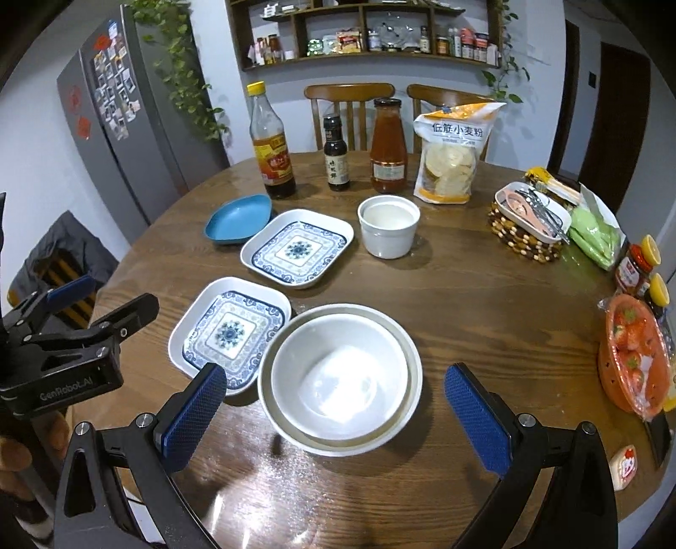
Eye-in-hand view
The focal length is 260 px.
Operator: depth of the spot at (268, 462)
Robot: 21.2 cm, roughly.
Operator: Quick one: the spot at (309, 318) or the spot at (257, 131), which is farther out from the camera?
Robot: The spot at (257, 131).
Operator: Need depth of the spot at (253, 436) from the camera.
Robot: About 23.0 cm.
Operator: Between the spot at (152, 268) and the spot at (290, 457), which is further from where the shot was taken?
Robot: That's the spot at (152, 268).
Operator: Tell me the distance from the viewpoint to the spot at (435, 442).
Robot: Roughly 21.0 cm from the viewpoint.
